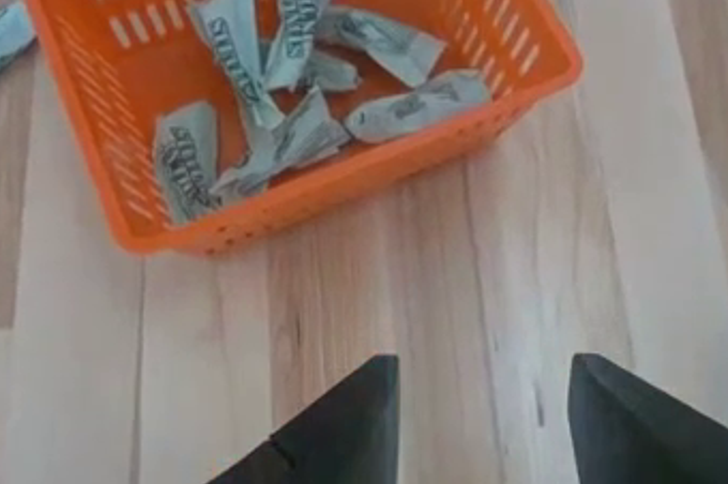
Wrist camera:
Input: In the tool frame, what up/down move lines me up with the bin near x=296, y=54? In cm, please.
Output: 4 cm up
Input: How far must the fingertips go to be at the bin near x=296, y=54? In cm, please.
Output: 18 cm
